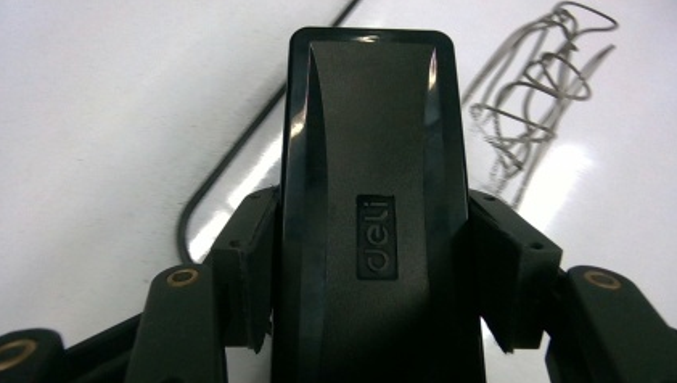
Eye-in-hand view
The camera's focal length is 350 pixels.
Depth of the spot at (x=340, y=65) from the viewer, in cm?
about 8.9 centimeters
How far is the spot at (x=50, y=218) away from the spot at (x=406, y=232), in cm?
about 12.0 centimeters
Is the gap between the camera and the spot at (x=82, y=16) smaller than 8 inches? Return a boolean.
true
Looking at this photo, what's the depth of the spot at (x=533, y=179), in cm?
about 12.5 centimeters
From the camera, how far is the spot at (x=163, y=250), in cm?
about 11.6 centimeters
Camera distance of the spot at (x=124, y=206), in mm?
about 120 millimeters
